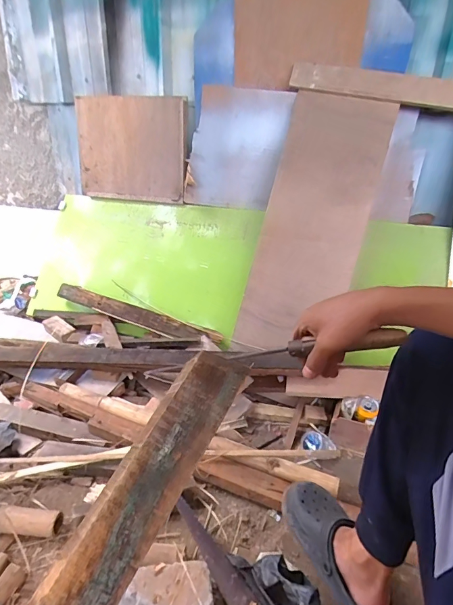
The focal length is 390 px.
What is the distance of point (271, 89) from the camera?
3.995 feet

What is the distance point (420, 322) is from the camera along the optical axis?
1.391 feet

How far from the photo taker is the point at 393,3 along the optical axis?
3.162 feet

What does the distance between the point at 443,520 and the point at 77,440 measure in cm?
94.5

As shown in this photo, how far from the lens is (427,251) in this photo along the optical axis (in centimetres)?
146.0

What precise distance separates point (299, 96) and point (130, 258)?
88.8cm

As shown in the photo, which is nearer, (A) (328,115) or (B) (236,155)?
(A) (328,115)

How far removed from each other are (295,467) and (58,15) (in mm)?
1700

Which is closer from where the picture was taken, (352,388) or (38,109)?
(352,388)

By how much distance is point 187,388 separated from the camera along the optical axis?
0.403 metres

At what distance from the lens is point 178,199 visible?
1.538 meters

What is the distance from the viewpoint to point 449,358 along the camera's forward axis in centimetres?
48.2

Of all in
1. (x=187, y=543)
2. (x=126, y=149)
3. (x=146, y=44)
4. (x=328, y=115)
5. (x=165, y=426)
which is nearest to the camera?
(x=165, y=426)

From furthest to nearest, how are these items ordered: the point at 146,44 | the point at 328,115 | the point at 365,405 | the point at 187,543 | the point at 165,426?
the point at 146,44, the point at 328,115, the point at 365,405, the point at 187,543, the point at 165,426

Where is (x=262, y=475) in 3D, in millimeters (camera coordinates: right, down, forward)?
(90, 429, 964)

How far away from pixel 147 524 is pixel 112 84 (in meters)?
1.571

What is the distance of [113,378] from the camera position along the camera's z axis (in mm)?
1265

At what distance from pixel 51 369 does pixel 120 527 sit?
40.84 inches

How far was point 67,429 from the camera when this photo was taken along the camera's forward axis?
3.654 ft

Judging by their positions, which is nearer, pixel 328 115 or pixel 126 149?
pixel 328 115

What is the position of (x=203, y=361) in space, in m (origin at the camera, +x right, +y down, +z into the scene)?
(-0.025, 0.063, 0.417)

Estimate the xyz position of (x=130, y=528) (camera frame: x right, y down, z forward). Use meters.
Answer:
(-0.086, 0.203, 0.348)

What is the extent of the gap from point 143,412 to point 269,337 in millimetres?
474
